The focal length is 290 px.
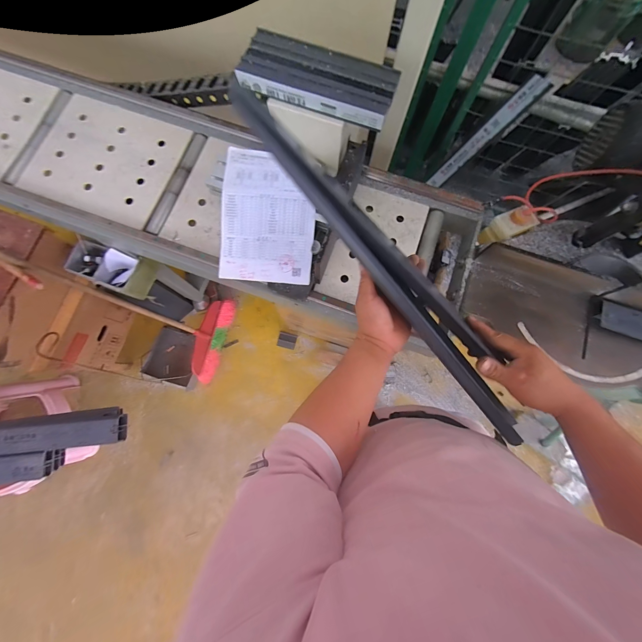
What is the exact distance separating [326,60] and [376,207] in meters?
0.303

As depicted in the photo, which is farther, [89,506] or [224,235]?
[89,506]

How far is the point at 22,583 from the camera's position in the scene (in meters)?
1.211

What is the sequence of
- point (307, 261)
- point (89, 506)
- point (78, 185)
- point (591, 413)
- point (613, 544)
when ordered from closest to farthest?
point (613, 544)
point (591, 413)
point (307, 261)
point (78, 185)
point (89, 506)

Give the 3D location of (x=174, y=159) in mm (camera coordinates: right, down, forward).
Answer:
(-378, -416, 759)

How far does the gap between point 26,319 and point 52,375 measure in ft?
2.477

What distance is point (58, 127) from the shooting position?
0.766 m

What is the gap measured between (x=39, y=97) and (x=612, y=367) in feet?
5.174

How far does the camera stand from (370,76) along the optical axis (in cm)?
55.2

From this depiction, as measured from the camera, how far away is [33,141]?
75.9 cm

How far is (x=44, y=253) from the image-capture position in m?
0.842

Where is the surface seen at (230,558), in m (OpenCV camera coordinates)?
(-0.071, 0.185, 0.228)

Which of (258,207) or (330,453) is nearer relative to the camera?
(330,453)

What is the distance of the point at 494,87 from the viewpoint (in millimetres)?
977

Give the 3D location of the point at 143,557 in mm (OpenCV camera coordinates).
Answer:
(-771, 1030, 1268)

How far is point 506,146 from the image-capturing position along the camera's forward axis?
4.032 feet

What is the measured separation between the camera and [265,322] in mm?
1468

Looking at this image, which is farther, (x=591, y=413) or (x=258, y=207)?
(x=258, y=207)

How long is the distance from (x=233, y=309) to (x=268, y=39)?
1.053 m

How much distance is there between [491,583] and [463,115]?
1.334 metres

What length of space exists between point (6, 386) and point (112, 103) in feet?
3.674

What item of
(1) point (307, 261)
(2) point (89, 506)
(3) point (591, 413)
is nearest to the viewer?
(3) point (591, 413)

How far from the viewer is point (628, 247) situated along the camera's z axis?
687mm
